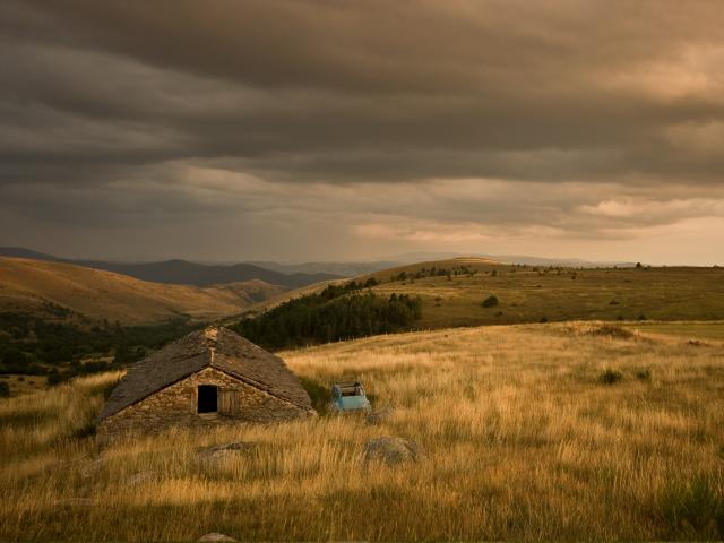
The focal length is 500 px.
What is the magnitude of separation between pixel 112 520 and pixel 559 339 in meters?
39.5

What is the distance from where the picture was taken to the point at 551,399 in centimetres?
1647

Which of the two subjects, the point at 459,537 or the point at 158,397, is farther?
the point at 158,397

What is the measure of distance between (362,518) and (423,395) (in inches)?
606

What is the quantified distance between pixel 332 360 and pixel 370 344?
1521cm

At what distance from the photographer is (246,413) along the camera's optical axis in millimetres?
19953

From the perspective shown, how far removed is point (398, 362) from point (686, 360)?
50.5 ft

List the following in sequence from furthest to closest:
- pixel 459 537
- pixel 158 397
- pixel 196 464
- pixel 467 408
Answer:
pixel 158 397 > pixel 467 408 > pixel 196 464 > pixel 459 537

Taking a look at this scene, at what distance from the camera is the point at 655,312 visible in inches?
2566

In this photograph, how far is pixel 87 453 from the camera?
16.0 meters

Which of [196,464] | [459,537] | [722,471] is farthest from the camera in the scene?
[196,464]

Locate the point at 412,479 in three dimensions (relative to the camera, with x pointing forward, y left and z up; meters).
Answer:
(7.91, -0.80, -3.31)

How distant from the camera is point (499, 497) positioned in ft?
22.2

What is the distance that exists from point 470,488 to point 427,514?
4.64 feet

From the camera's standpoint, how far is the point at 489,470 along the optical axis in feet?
26.8

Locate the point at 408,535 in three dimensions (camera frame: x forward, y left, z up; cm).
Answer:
(545, -52, -291)

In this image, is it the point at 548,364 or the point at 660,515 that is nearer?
the point at 660,515

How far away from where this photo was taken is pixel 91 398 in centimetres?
2667

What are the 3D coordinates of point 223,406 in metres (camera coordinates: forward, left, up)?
(19.81, 5.54, -5.41)

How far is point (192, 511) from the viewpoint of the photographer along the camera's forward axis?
6.29 metres

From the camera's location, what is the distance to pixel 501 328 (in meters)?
52.4

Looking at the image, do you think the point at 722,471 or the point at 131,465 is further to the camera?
the point at 131,465

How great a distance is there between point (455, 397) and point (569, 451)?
9475 mm
